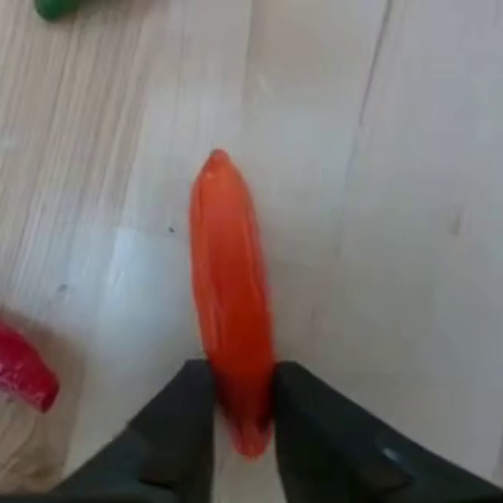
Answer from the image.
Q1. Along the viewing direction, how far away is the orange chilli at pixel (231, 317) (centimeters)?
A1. 9.9 centimeters.

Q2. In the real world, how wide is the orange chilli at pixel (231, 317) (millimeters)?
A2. 14 millimeters.

